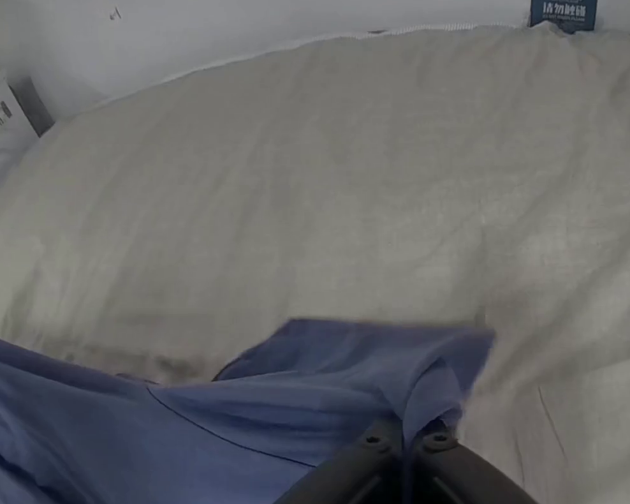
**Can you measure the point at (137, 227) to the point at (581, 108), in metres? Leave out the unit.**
0.619

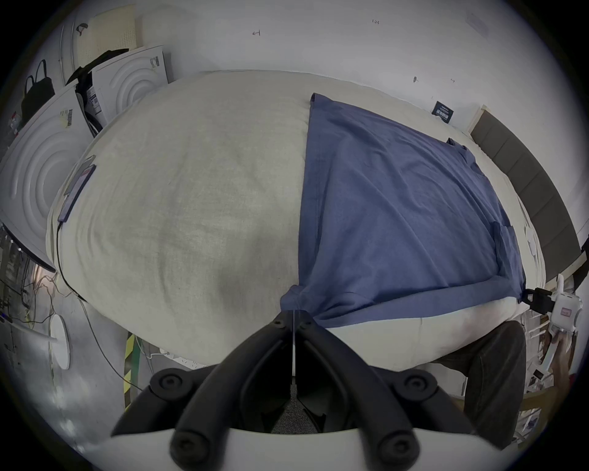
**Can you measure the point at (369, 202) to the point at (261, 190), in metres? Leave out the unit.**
0.136

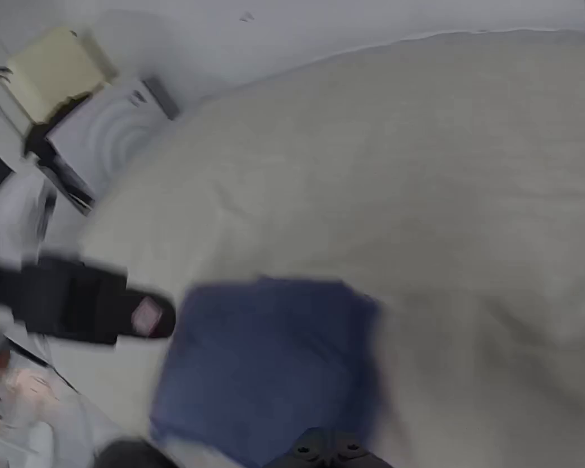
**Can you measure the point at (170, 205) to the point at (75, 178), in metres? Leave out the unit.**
0.766

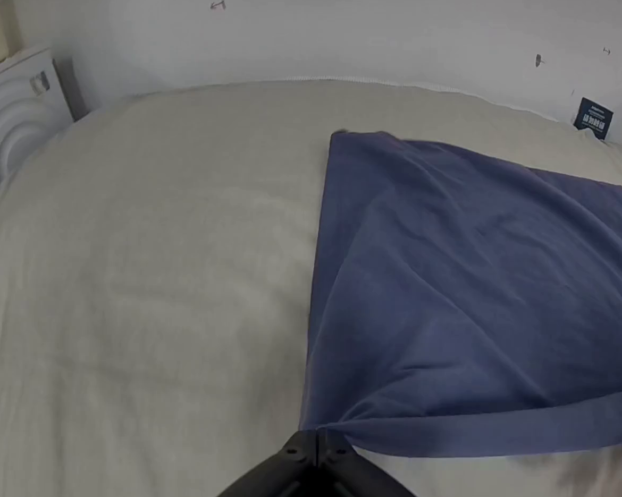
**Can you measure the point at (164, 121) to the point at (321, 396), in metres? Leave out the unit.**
0.614

